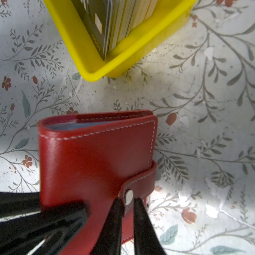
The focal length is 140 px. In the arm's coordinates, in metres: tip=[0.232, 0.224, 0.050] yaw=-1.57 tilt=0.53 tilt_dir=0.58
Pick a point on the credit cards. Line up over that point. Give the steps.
Credit cards: at (108, 22)
Spot straight below the gripper: (132, 203)
Offset right in the image ~ -0.016 m
Offset up in the image ~ 0.116 m
Image right, in the arm's axes = (cos(yaw), sin(yaw)) = (cos(-1.57), sin(-1.57)) = (0.001, -1.000)
Image up, in the arm's axes = (-sin(yaw), cos(yaw)) = (1.000, 0.001)
Move = offset right * image right + offset up * image up = -0.016 * (0.001, -1.000) + 0.116 * (1.000, 0.001) = (0.116, 0.016) m
Target = tip + move = (0.232, 0.224) + (0.116, 0.016) = (0.348, 0.240) m
Distance to move = sqrt(0.116**2 + 0.016**2) = 0.117 m
Lined up already (within 0.02 m)? 0.117 >= 0.02, so no
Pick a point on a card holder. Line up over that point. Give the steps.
Card holder: at (95, 158)
Spot straight below the gripper: (132, 203)
Offset right in the image ~ -0.012 m
Offset up in the image ~ 0.034 m
Image right, in the arm's axes = (cos(yaw), sin(yaw)) = (cos(-1.57), sin(-1.57)) = (0.001, -1.000)
Image up, in the arm's axes = (-sin(yaw), cos(yaw)) = (1.000, 0.001)
Move = offset right * image right + offset up * image up = -0.012 * (0.001, -1.000) + 0.034 * (1.000, 0.001) = (0.034, 0.012) m
Target = tip + move = (0.232, 0.224) + (0.034, 0.012) = (0.266, 0.236) m
Distance to move = sqrt(0.034**2 + 0.012**2) = 0.036 m
Lined up already (within 0.02 m)? 0.036 >= 0.02, so no
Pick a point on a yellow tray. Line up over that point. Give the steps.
Yellow tray: at (99, 72)
Spot straight below the gripper: (132, 203)
Offset right in the image ~ -0.020 m
Offset up in the image ~ 0.083 m
Image right, in the arm's axes = (cos(yaw), sin(yaw)) = (cos(-1.57), sin(-1.57)) = (0.001, -1.000)
Image up, in the arm's axes = (-sin(yaw), cos(yaw)) = (1.000, 0.001)
Move = offset right * image right + offset up * image up = -0.020 * (0.001, -1.000) + 0.083 * (1.000, 0.001) = (0.083, 0.020) m
Target = tip + move = (0.232, 0.224) + (0.083, 0.020) = (0.315, 0.244) m
Distance to move = sqrt(0.083**2 + 0.020**2) = 0.085 m
Lined up already (within 0.02 m)? 0.085 >= 0.02, so no
